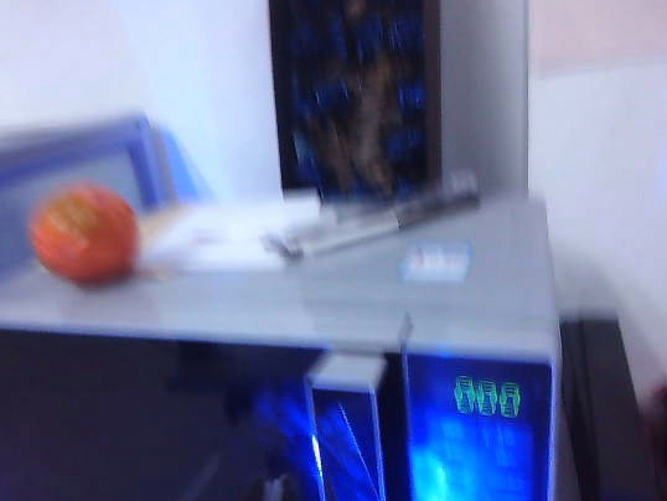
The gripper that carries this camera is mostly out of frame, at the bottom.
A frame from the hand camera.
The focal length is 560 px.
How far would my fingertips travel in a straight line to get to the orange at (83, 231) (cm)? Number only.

36.8

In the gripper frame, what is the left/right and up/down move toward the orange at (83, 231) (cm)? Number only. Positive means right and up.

[-17.5, -11.4]

